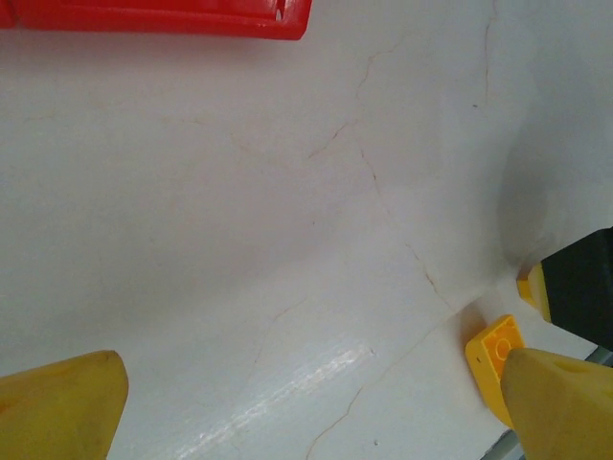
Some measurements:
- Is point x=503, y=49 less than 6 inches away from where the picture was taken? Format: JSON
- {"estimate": false}
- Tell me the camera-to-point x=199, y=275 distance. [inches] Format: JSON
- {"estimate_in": 7.2}
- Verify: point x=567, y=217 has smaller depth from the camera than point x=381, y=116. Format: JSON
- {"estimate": false}
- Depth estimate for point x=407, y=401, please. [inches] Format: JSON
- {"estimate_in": 8.7}
